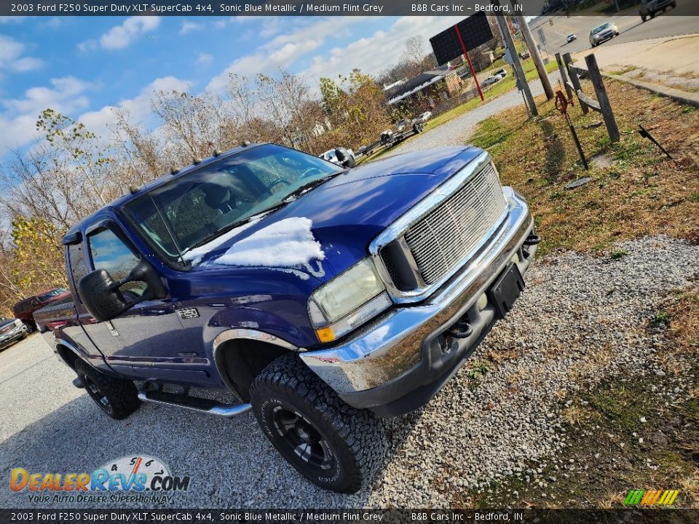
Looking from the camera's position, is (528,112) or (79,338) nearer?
(79,338)

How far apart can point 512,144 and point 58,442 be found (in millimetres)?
9456

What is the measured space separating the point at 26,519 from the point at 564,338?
185 inches

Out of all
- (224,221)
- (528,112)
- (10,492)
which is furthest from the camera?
(528,112)

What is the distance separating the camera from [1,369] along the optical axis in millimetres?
12359

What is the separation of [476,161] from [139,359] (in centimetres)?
323

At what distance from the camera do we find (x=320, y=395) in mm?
2402

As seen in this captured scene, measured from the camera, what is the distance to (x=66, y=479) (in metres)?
4.20

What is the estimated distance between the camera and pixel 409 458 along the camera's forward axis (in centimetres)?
277

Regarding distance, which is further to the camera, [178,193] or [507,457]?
[178,193]

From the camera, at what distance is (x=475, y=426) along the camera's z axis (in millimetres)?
2771

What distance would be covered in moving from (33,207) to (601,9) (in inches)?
2714

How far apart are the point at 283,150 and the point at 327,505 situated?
3.15 meters

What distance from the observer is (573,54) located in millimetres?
31406

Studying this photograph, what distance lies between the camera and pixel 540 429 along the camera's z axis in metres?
2.53

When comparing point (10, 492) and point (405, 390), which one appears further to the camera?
point (10, 492)

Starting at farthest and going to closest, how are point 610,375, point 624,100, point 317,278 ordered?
1. point 624,100
2. point 610,375
3. point 317,278

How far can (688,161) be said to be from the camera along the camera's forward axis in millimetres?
4953

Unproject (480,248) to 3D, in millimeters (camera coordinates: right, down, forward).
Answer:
(831, -85, 2773)

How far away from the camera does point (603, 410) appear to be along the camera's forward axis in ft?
8.00

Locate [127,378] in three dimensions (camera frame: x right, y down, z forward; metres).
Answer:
(-2.21, 1.16, 4.38)

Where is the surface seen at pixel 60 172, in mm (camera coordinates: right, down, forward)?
(-17087, -5309, 25891)

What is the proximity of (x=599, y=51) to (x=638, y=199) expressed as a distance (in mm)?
25849
